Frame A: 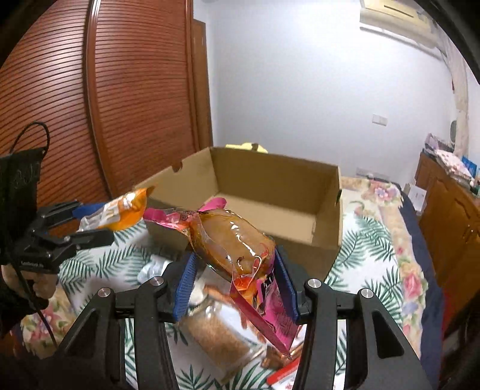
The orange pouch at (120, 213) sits 143 millimetres from the camera.
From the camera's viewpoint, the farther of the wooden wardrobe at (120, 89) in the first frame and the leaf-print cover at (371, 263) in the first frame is the wooden wardrobe.
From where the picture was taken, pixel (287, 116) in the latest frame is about 1782 millimetres away.
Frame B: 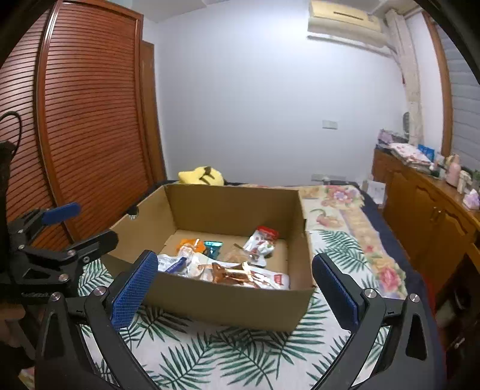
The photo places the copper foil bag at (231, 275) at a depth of 263 millimetres.
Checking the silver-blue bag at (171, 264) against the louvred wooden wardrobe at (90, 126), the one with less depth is the silver-blue bag.
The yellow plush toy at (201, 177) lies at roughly 1092 millimetres from the camera.
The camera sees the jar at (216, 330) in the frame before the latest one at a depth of 180 millimetres.
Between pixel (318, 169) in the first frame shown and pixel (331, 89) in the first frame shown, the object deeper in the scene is pixel (331, 89) in the first frame shown.
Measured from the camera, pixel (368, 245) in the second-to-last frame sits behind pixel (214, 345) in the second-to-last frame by 131 millimetres.
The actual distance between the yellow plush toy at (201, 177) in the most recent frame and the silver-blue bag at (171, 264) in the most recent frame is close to 827 millimetres.
